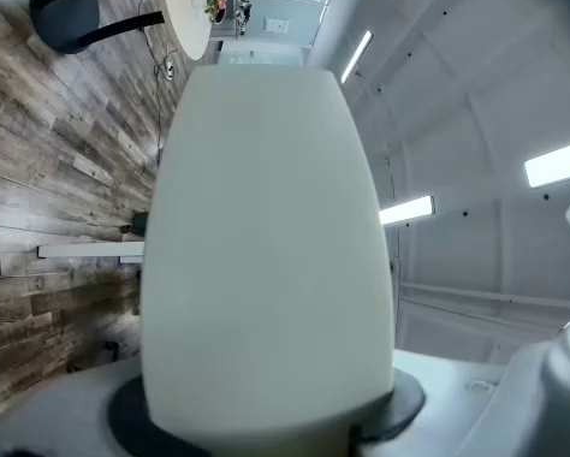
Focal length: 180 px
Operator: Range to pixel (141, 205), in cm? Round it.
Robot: 146 cm or so.
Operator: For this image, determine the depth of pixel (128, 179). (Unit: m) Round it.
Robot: It's roughly 1.24 m from the lens.
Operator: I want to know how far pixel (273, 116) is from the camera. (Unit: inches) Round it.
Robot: That's 3 in.
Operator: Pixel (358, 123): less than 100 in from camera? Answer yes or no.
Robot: No
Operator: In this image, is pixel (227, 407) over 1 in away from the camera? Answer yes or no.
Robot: Yes
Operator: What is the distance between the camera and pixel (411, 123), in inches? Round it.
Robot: Somewhere near 114 in.
